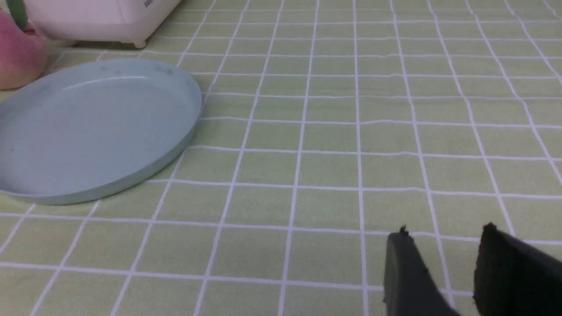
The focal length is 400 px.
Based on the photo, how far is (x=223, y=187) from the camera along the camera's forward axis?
296mm

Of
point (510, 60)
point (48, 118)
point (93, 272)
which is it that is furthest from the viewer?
point (510, 60)

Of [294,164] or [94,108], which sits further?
[94,108]

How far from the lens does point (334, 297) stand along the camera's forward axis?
228 millimetres

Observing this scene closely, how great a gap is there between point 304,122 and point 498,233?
25.5cm

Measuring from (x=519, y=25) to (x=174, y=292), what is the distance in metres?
0.465

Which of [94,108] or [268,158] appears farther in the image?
[94,108]

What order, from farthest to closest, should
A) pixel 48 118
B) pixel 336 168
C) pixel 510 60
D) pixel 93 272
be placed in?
pixel 510 60
pixel 48 118
pixel 336 168
pixel 93 272

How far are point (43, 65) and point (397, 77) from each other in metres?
0.362

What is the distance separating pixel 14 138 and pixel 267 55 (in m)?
0.253

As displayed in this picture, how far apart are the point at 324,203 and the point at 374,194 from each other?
0.119 feet

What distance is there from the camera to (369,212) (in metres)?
0.271

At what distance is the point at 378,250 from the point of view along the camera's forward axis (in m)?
0.249

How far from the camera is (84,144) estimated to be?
1.107 ft

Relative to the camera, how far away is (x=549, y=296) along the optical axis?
0.080m

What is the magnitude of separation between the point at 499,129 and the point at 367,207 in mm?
142

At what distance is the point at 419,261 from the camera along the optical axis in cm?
9.4

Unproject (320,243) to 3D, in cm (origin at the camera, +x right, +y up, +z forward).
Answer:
(2.0, -5.0, 25.5)

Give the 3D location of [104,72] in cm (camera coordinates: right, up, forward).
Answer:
(-18.8, 9.5, 40.7)

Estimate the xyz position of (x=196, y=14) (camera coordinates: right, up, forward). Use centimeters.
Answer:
(-12.3, 19.9, 52.8)

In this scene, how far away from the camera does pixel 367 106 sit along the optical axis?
36.0 centimetres

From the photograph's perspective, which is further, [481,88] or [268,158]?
[481,88]

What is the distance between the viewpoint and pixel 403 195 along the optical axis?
281mm
